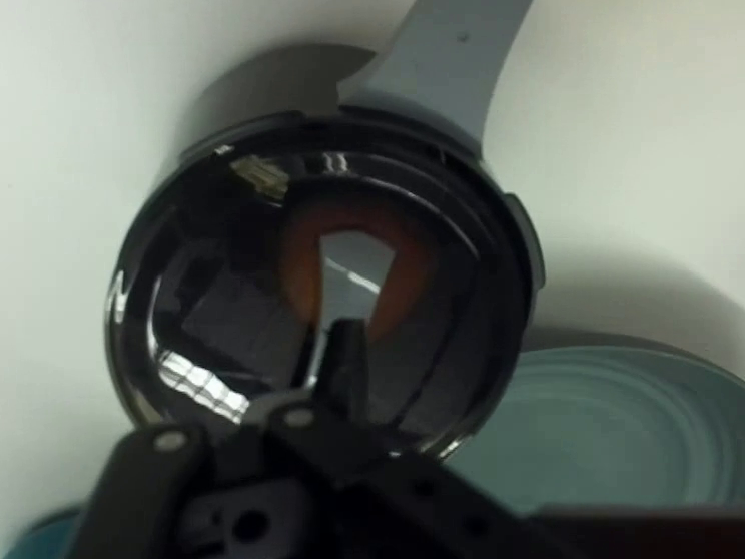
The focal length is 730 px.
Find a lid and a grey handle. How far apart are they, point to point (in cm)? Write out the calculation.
Lid: pixel (302, 197), depth ≈ 18.6 cm
Grey handle: pixel (428, 82), depth ≈ 18.5 cm
Offset across the image ≈ 4.3 cm
Depth offset = 18.6 - 18.5 = 0.1 cm
Distance = √(offset across the image² + depth offset²) = √(4.3² + 0.1²) = 4.3 cm
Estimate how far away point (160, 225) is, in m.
0.184
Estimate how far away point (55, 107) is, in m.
0.247
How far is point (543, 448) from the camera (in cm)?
36.3
